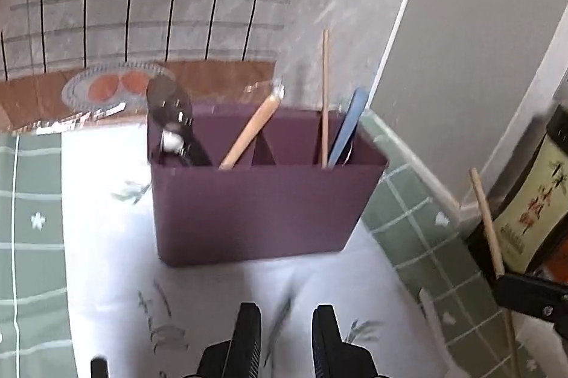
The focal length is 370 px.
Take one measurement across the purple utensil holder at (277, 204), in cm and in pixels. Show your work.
Physical span ≈ 11.5 cm
Edge pixels: (265, 126), (276, 257)
Span in pixels = √((276 − 265)² + (257 − 126)²) = 131 px
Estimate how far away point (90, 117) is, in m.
0.328
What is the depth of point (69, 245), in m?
0.285
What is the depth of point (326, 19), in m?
0.361
